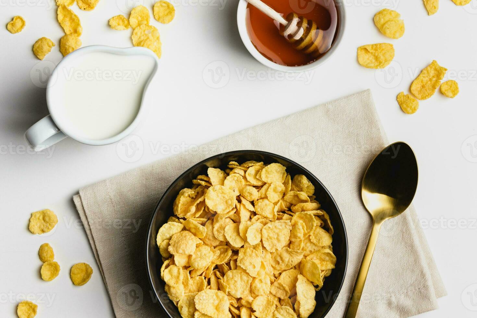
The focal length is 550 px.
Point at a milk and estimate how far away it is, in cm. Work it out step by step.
Pixel: (101, 93)
Edge pixels: (59, 120), (152, 59)
Apparent span = √((152 − 59)² + (120 − 59)²) = 111 px
Real span ≈ 7.7 cm
Depth = focal length × real span ÷ apparent span = 550 × 7.7 ÷ 111 = 38.2 cm
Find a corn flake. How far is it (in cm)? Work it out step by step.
Pixel: (428, 81)
Edge pixels: (416, 97), (440, 66)
Apparent span = √((440 − 416)² + (97 − 66)²) = 39 px
Real span ≈ 3.1 cm
Depth = focal length × real span ÷ apparent span = 550 × 3.1 ÷ 39 = 43.7 cm
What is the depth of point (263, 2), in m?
0.402
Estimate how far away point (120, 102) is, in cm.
38.0
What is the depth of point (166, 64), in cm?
41.9
